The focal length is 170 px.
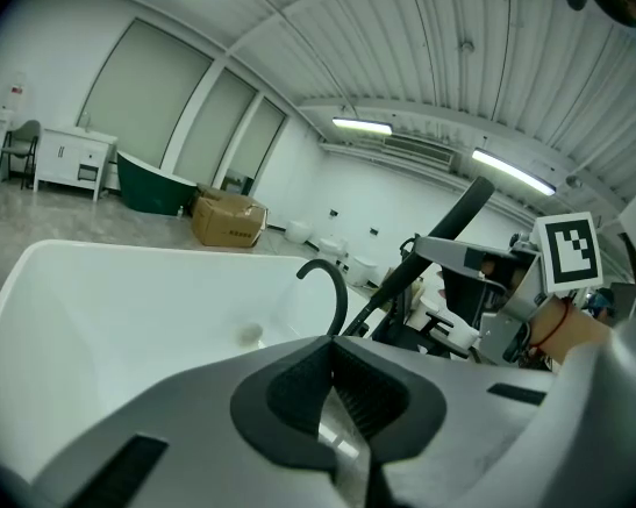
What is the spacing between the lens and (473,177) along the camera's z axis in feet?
7.912

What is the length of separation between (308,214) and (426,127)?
3.188 meters

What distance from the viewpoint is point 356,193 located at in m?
3.756

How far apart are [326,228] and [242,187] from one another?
207.4 cm

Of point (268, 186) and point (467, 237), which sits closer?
point (467, 237)

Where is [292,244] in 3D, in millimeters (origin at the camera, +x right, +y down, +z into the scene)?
(-546, -197, 3716)

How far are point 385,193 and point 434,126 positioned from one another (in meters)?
1.637

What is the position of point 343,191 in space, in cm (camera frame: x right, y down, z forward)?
(58.9, -148.0, 393.9)

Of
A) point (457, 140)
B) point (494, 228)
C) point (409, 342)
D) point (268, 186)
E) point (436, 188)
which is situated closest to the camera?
point (409, 342)

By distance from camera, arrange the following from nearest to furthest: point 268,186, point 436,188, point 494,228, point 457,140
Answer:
1. point 457,140
2. point 494,228
3. point 436,188
4. point 268,186

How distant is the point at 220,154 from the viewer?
2.796 metres

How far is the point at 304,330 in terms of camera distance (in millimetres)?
1133

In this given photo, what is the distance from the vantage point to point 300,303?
1.181 meters

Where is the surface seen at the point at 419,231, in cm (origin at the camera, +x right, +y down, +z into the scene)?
(191.1, -41.9, 299.3)

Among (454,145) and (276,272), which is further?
(454,145)

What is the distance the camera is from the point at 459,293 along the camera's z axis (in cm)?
17.0

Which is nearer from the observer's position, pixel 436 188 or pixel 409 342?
pixel 409 342

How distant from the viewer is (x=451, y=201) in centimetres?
267.2

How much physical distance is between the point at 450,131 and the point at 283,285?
117.53 inches

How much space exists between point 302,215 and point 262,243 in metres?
1.851

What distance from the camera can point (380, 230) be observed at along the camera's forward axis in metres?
3.411

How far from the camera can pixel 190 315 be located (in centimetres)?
73.0

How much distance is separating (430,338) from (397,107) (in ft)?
8.873
